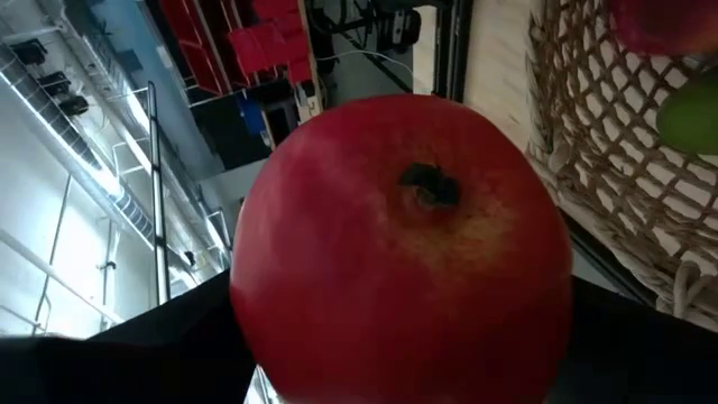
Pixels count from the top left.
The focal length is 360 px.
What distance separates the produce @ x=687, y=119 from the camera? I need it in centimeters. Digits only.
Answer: 27.8
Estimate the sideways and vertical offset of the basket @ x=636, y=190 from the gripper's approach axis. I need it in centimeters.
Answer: right by 20.1, down by 2.8
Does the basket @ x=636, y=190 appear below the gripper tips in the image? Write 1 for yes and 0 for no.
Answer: 0
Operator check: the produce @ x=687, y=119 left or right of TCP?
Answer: right
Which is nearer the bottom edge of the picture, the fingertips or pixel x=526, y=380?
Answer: pixel x=526, y=380
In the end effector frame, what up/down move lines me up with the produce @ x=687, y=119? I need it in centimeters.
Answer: up by 2.3
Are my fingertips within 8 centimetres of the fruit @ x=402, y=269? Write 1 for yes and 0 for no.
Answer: 1
